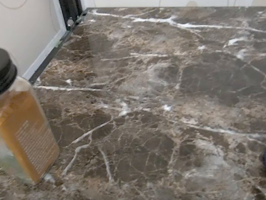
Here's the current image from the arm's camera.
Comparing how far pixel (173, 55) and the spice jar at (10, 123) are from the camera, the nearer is the spice jar at (10, 123).
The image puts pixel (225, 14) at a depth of 391 mm.
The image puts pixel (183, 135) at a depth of 250 mm.
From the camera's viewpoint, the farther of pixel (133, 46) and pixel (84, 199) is pixel (133, 46).
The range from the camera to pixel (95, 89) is 306 mm.
